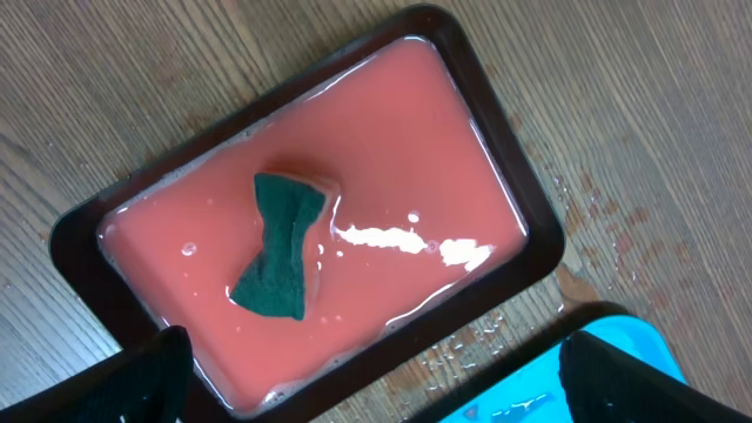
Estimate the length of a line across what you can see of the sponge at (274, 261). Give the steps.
Real span: about 8.8 cm
Endpoints: (265, 315), (290, 179)
Span in the image = sqrt((290 - 265)^2 + (315 - 179)^2) = 138 px
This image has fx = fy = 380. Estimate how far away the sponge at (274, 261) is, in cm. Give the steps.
Depth = focal length * real span / span in the image = 380 * 8.8 / 138 = 24.2 cm
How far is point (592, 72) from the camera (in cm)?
27.5
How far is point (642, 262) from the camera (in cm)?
30.2
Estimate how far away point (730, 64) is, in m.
0.286
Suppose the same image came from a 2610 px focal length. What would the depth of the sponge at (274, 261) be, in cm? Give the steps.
Depth = focal length * real span / span in the image = 2610 * 8.8 / 138 = 166.4 cm
